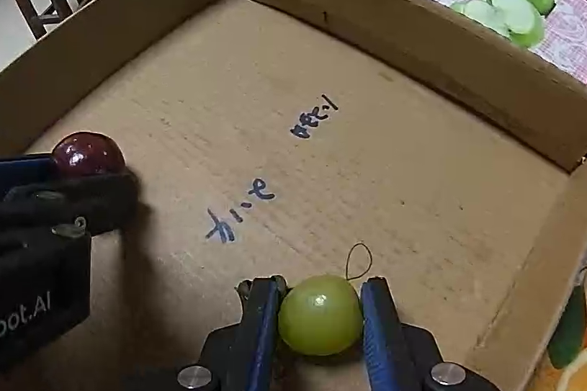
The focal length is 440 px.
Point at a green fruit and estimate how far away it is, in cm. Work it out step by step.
Location: (321, 314)
Edges: (313, 276), (325, 355)
Size in pixels = √((325 − 313)² + (355 − 276)²) = 80 px
Physical size ≈ 2.2 cm
Depth = focal length × physical size / size in pixels = 440 × 2.2 / 80 = 12.1 cm
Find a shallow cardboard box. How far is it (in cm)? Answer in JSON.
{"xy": [461, 155], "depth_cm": 15.8}
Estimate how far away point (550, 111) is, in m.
0.142
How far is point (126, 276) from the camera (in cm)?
13.6
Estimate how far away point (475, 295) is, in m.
0.130
